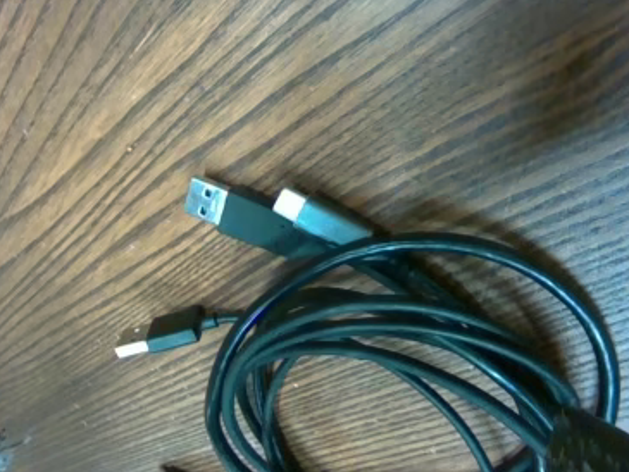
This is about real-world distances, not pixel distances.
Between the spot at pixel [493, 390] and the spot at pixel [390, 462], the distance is 5.3 cm.
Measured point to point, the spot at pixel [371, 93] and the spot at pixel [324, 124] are 1.5 cm apart.
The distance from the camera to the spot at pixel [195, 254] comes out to 18.9 cm.
